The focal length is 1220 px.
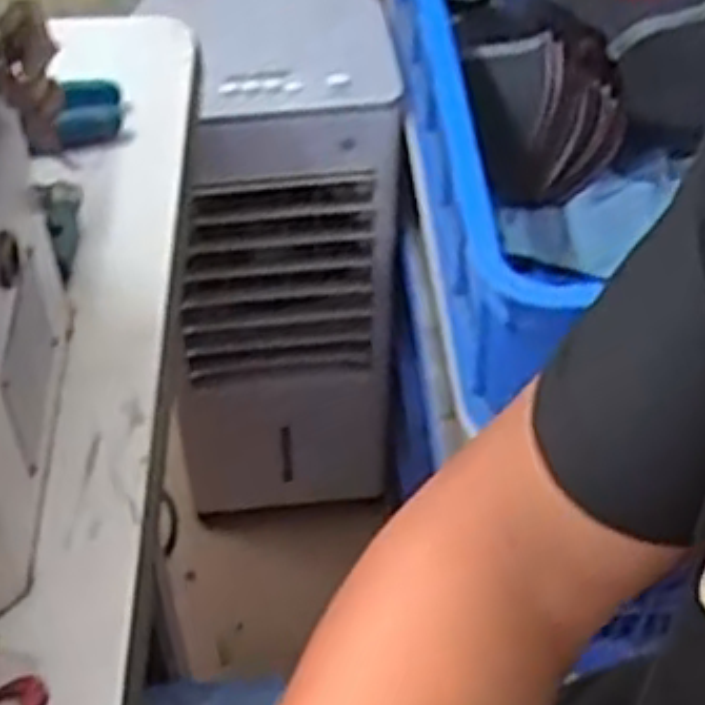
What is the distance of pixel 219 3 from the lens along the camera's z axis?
1017 millimetres

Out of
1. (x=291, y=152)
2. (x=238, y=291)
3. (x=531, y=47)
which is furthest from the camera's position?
(x=238, y=291)

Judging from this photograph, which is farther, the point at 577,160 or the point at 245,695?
the point at 577,160

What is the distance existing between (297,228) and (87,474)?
0.516 m

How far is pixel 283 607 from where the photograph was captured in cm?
132.1

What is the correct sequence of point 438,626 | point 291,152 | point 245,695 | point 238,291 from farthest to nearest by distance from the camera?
point 238,291, point 291,152, point 245,695, point 438,626

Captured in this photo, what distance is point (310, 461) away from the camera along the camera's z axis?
1.293 metres

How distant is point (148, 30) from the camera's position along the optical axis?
2.784ft

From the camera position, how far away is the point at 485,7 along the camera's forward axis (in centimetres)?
107.9

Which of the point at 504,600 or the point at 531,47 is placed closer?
the point at 504,600

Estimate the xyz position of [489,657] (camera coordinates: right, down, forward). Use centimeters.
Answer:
(4.7, 10.5, 41.7)

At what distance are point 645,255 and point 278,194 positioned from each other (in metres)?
0.679

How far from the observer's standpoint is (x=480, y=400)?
80.2 cm

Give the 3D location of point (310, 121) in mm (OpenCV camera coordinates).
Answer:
(-35, -189, 999)

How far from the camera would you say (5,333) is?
0.552m

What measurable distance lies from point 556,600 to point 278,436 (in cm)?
85.4

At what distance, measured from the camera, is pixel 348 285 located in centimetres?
114.5

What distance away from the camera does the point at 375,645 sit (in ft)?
1.337

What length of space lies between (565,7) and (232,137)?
312 millimetres

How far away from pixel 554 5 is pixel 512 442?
730 millimetres

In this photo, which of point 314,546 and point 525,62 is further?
point 314,546

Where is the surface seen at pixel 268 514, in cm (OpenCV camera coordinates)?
(-9.5, 18.3, 136.5)

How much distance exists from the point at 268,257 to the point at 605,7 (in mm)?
356
